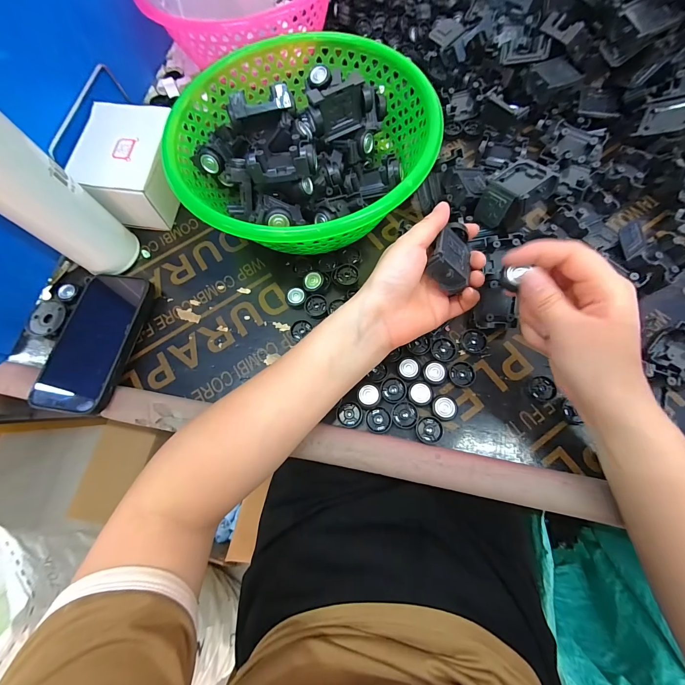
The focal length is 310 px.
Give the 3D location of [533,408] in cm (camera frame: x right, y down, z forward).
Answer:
(17.8, 6.1, 28.5)

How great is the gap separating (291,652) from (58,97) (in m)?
0.59

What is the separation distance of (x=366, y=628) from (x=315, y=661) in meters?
0.05

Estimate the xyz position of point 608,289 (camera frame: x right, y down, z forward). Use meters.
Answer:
(0.167, -0.033, 0.192)

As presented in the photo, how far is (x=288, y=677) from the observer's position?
0.725 ft

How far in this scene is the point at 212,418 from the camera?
23.8 cm

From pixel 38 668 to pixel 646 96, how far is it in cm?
67.5

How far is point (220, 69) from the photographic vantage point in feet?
1.06

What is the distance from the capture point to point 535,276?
8.21 inches

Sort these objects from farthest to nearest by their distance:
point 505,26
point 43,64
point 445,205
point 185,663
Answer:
point 505,26
point 43,64
point 445,205
point 185,663

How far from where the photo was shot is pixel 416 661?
0.25 meters

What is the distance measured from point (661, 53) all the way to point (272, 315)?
0.50m

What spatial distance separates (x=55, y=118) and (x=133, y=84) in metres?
0.12

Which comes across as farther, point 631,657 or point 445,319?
point 631,657

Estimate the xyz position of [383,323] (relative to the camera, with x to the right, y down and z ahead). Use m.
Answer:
(0.032, -0.015, 0.236)

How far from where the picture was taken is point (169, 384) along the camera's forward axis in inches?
12.40

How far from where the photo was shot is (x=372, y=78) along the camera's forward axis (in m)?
0.33

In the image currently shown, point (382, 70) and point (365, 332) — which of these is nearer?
point (365, 332)

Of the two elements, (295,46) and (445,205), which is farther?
(295,46)

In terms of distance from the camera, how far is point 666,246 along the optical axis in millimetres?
309

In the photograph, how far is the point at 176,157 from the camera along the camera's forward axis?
289 mm

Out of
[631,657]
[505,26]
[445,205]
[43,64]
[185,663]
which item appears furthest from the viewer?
[631,657]

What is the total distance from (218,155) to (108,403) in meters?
0.27
